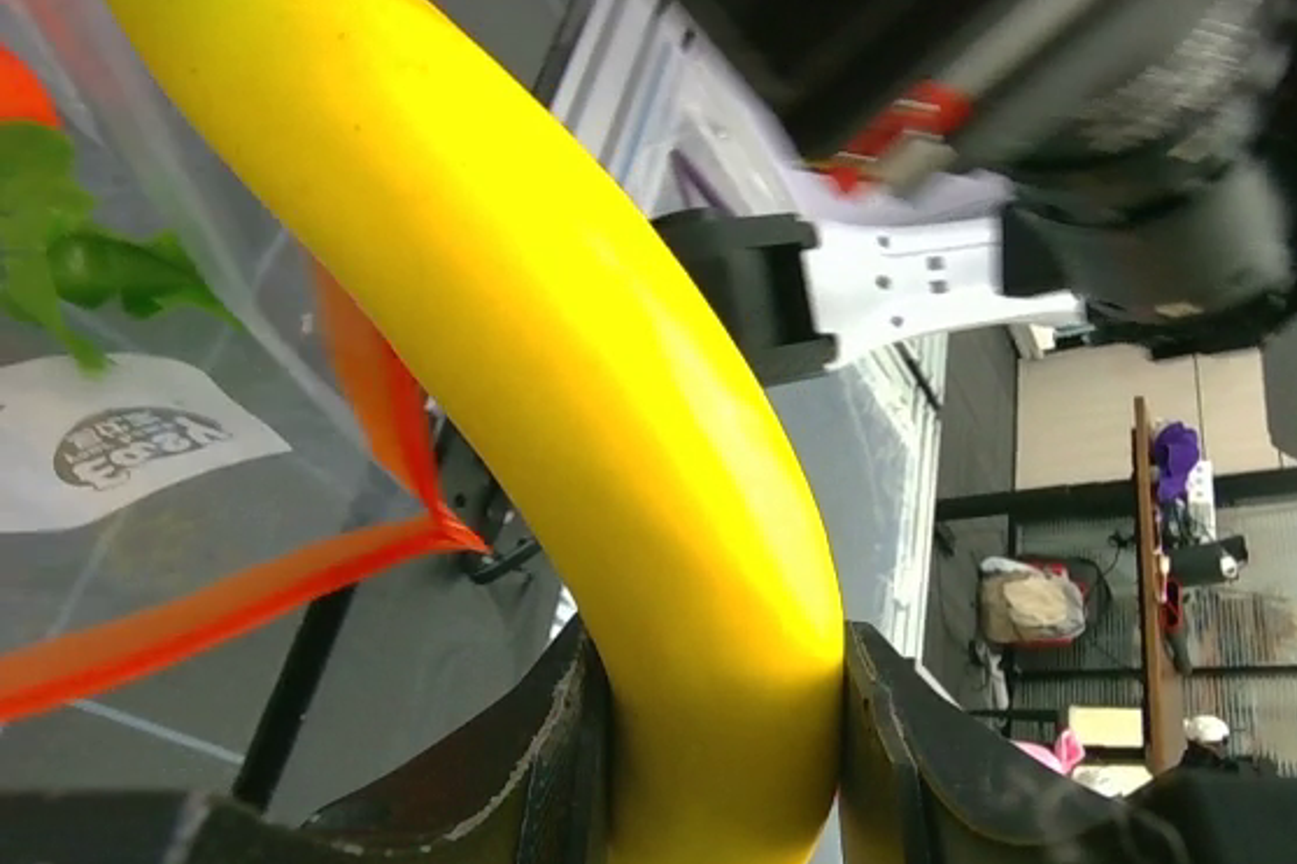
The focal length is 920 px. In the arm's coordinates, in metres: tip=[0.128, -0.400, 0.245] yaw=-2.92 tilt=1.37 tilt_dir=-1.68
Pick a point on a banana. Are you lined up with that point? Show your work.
Banana: at (504, 264)
Where the gripper would land, going straight down: (68, 700)
Offset right in the picture ~ -0.068 m (measured in the arm's xy plane; from this camera angle, the point appears right of the landing spot)
Offset up in the picture ~ 0.025 m
Picture right, in the arm's axes = (cos(yaw), sin(yaw)) = (cos(-2.92), sin(-2.92)) = (-0.976, -0.220)
Picture up, in the arm's axes = (-sin(yaw), cos(yaw)) = (0.220, -0.976)
Move = offset right * picture right + offset up * picture up = -0.068 * (-0.976, -0.220) + 0.025 * (0.220, -0.976) = (0.072, -0.009) m
New position = tip + move = (0.128, -0.400) + (0.072, -0.009) = (0.200, -0.409) m
Length of the move = sqrt(0.072**2 + (-0.009)**2) = 0.073 m
Lined up (within 0.02 m)? 0.073 >= 0.02, so no
